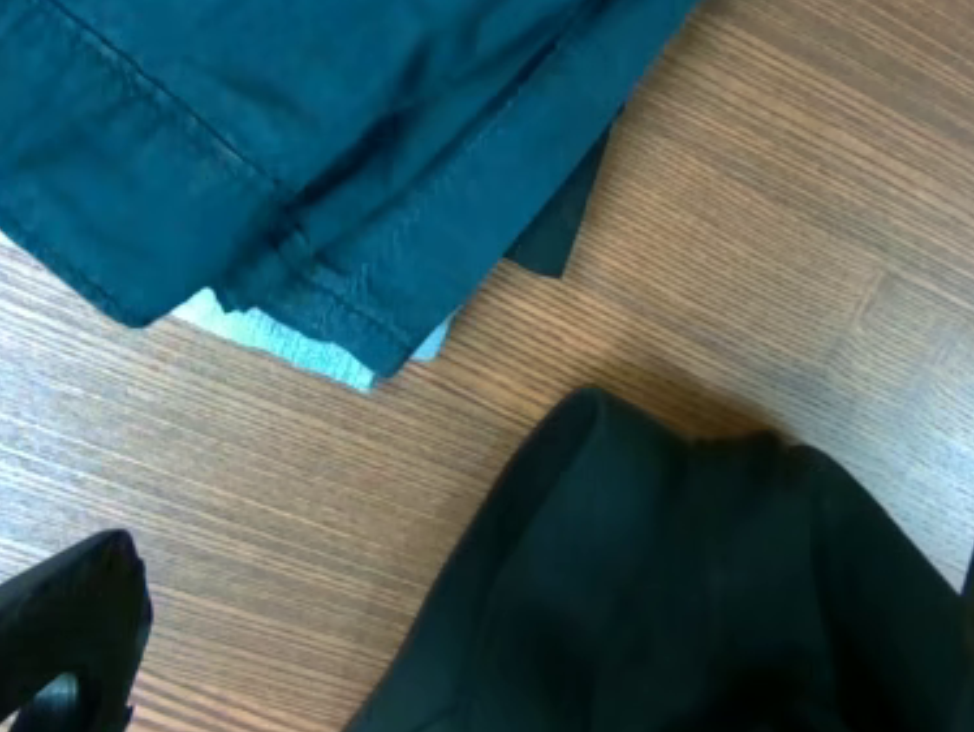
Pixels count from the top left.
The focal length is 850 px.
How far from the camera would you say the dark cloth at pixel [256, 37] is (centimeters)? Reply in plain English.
16.1 cm from the camera.
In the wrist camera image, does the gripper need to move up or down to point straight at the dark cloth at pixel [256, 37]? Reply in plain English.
I'd say up.
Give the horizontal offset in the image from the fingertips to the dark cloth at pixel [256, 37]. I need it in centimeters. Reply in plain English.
5.8 cm left.
